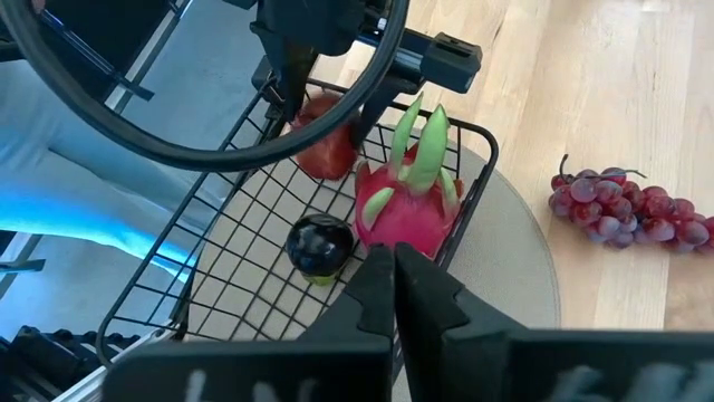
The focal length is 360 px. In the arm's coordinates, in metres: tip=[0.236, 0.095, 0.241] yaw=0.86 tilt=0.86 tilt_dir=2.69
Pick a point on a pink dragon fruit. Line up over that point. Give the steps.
Pink dragon fruit: at (407, 207)
Spot straight below the gripper: (444, 338)
Offset right in the picture ≈ -0.012 m
Offset up in the picture ≈ 0.085 m
Picture right, in the arm's axes = (cos(yaw), sin(yaw)) = (cos(0.86), sin(0.86)) = (0.652, 0.758)
Picture up, in the arm's axes = (-sin(yaw), cos(yaw)) = (-0.758, 0.652)
Move = offset right × picture right + offset up × picture up = -0.012 × (0.652, 0.758) + 0.085 × (-0.758, 0.652) = (-0.072, 0.046) m
New position = tip + move = (0.236, 0.095) + (-0.072, 0.046) = (0.164, 0.141) m
Length of the move = √((-0.072)² + 0.046²) = 0.085 m
Lined up before moving (within 0.02 m)? 0.085 ≥ 0.02, so no
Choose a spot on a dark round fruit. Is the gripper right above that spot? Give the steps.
Dark round fruit: at (318, 242)
Spot straight below the gripper: (444, 338)
Offset right in the picture ≈ -0.102 m
Offset up in the picture ≈ 0.080 m
Picture right, in the arm's axes = (cos(yaw), sin(yaw)) = (cos(0.86), sin(0.86)) = (0.652, 0.758)
Picture up, in the arm's axes = (-sin(yaw), cos(yaw)) = (-0.758, 0.652)
Move = offset right × picture right + offset up × picture up = -0.102 × (0.652, 0.758) + 0.080 × (-0.758, 0.652) = (-0.127, -0.025) m
New position = tip + move = (0.236, 0.095) + (-0.127, -0.025) = (0.109, 0.070) m
Length of the move = √((-0.127)² + (-0.025)²) = 0.129 m
Lined up (within 0.02 m)? 0.129 ≥ 0.02, so no
